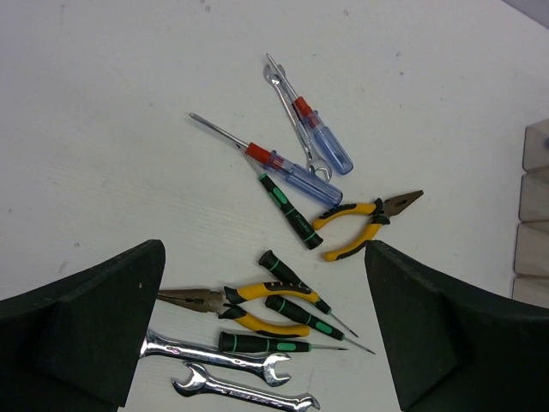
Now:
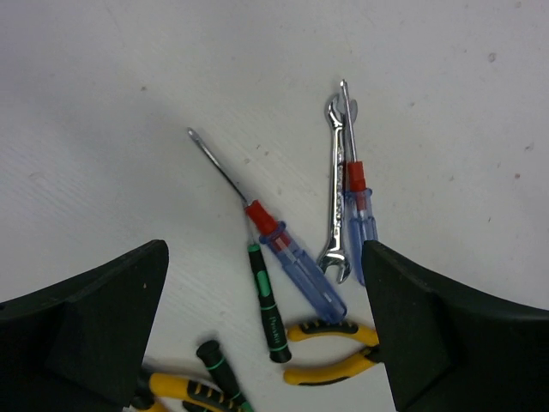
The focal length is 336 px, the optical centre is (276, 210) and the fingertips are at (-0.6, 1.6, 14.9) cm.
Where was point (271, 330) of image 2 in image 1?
[300, 224]
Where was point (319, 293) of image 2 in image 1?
[318, 189]
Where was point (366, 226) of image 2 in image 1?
[325, 132]
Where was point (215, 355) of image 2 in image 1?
[272, 257]
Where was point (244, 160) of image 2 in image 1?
[231, 125]
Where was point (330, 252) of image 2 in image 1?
[312, 162]
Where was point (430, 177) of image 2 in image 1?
[348, 93]
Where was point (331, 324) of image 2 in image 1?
[337, 207]
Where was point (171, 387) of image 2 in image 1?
[254, 289]
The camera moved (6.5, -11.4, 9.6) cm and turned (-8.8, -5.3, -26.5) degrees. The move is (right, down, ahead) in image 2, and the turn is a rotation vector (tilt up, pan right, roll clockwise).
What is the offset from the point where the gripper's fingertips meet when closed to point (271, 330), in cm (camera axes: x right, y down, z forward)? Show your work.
Same point in image 1: (300, 224)
Lens distortion: small
With the camera's turn undone = (300, 224) rotated by (8.8, 5.3, 26.5) degrees = (334, 190)
Shift in y = 190 - 330 = -140 px
Pixels from centre = 190 - 210 = -20 px
Depth = (focal length * move down - pixels from centre * move ahead) / shift = (336 * (-11.4) - (-20) * 9.6) / (-140) = (-3830.4 - (-192)) / (-140) = -3638.4 / (-140) = 26.0 cm
Right of the camera = (x - centre x) * depth / focal length = (271 - 276) * 26.0 / 336 = -0.4 cm
Down from the camera = (y - centre y) * depth / focal length = (330 - 210) * 26.0 / 336 = 9.3 cm
From the fingertips = (right, down, depth) - fingertips = (-0.4, 9.3, 26.0) - (-0.6, 1.6, 14.9) = (0.2, 7.7, 11.1) cm
Would the fingertips close on that exact spot? no
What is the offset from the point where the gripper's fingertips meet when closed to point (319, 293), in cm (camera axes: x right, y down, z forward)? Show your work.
Same point in image 1: (318, 189)
Lens distortion: small
With the camera's turn undone = (318, 189) rotated by (8.8, 5.3, 26.5) degrees = (367, 166)
Shift in y = 166 - 293 = -127 px
Pixels from centre = 166 - 210 = -44 px
Depth = (focal length * move down - pixels from centre * move ahead) / shift = (336 * (-11.4) - (-44) * 9.6) / (-127) = (-3830.4 - (-422.4)) / (-127) = -3408 / (-127) = 26.8 cm
Right of the camera = (x - centre x) * depth / focal length = (319 - 276) * 26.8 / 336 = 3.4 cm
Down from the camera = (y - centre y) * depth / focal length = (293 - 210) * 26.8 / 336 = 6.6 cm
From the fingertips = (right, down, depth) - fingertips = (3.4, 6.6, 26.8) - (-0.6, 1.6, 14.9) = (4.0, 5.0, 11.9) cm
Would the fingertips close on that exact spot? no
